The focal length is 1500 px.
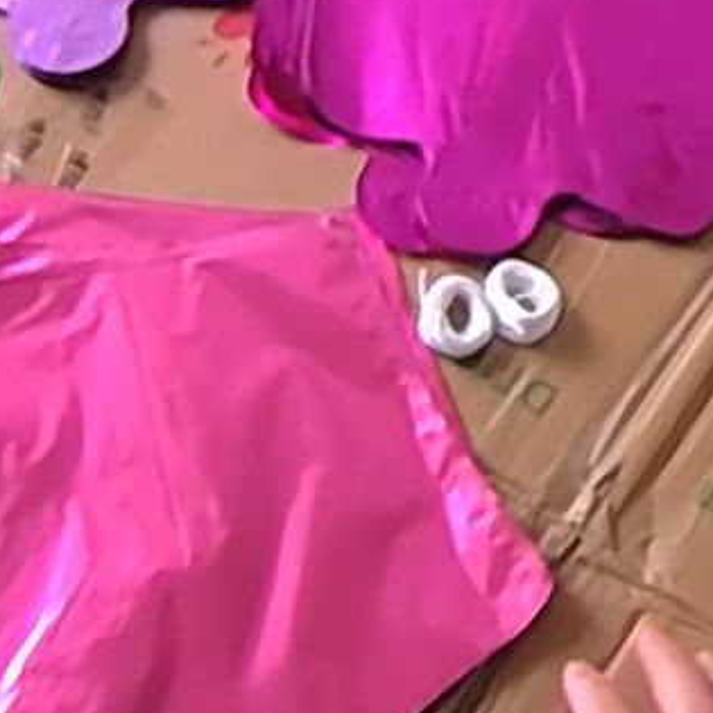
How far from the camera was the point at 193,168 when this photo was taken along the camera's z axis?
57.7 cm

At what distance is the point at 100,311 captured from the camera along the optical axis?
54.2 centimetres

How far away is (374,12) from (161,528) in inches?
8.84

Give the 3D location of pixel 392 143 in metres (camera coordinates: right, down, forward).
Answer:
(0.014, -0.079, 0.575)

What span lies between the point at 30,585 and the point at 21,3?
0.792ft

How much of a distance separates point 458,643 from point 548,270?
0.483 ft

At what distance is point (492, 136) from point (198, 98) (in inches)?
4.49

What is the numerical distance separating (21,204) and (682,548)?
271mm

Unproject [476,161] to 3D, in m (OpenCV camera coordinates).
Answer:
(0.045, -0.072, 0.570)

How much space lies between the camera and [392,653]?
19.06 inches

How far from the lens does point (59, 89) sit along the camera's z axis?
0.59 meters

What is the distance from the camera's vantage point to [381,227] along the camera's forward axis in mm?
559

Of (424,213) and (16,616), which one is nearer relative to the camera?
(16,616)

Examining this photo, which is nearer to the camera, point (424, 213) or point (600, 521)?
point (600, 521)

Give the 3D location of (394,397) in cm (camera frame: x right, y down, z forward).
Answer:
(1.3, 1.4, 52.4)

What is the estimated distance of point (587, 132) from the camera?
57.4cm

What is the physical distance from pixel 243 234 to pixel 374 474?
10.8cm

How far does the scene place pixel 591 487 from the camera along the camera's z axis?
1.687ft

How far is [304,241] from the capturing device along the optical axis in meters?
0.55

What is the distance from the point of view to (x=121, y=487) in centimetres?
51.2
